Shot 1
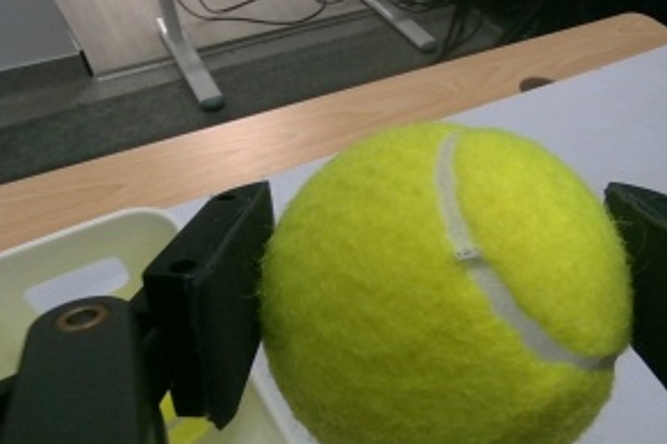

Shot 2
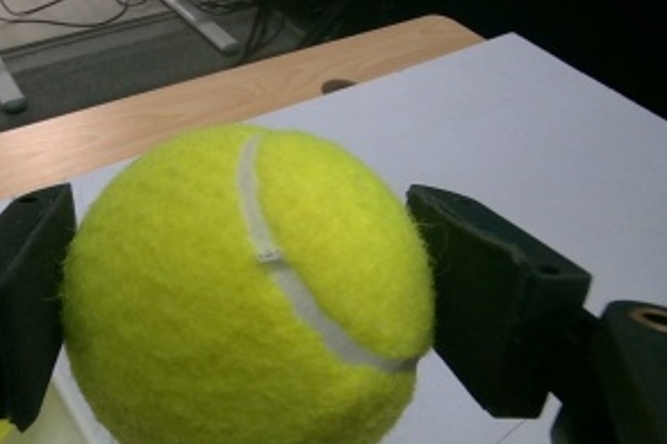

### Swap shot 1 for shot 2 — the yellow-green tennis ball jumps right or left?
left

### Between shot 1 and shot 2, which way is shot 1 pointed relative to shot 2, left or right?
left

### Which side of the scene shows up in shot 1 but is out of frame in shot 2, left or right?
left

